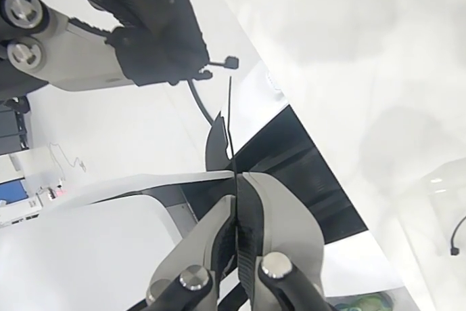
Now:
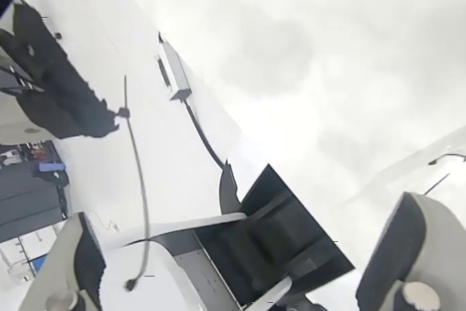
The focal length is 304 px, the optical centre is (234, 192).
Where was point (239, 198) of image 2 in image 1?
[230, 154]
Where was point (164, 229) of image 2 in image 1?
[158, 181]
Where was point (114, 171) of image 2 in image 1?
[85, 105]
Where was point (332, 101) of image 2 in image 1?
[414, 72]
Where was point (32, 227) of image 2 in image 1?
out of view
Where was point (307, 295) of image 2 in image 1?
hidden
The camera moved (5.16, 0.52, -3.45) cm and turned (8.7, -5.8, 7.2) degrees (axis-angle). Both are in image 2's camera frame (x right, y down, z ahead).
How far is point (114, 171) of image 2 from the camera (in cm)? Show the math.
In image 1: (85, 105)
Lens distortion: small
With the camera's turn undone = (85, 105) rotated by (-8.7, 5.8, -7.2) degrees = (119, 172)
Shift in x = 119 - 114 = 5 px, too small to triangulate
Estimated depth ≈ 273.6 cm
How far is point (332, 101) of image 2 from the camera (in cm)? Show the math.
In image 1: (414, 72)
Lens distortion: small
With the camera's turn undone = (414, 72) rotated by (-8.7, 5.8, -7.2) degrees = (433, 94)
Shift in x = 433 - 332 = 101 px
Pixels from centre = 433 - 234 = 199 px
Depth = (focal length × move right - pixels from centre × move ahead) / shift = (304 × 5.16 - 199 × (-3.45)) / 101 = (1568.64 - (-686.55)) / 101 = 2255.19 / 101 = 22.3 cm
